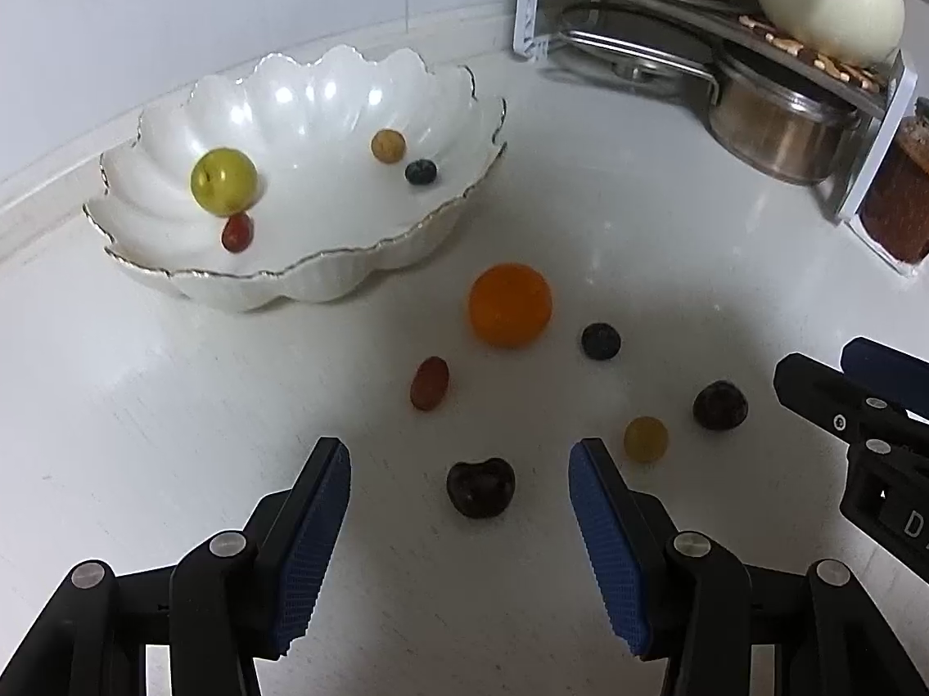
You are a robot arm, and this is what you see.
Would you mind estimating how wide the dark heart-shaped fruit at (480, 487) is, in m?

around 0.029 metres

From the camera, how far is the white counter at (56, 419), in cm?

around 23.0 centimetres

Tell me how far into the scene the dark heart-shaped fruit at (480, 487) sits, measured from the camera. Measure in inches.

around 8.0 inches

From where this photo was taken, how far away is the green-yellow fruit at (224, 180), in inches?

around 11.9 inches

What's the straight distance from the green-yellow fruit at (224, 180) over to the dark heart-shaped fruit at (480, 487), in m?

around 0.253 metres

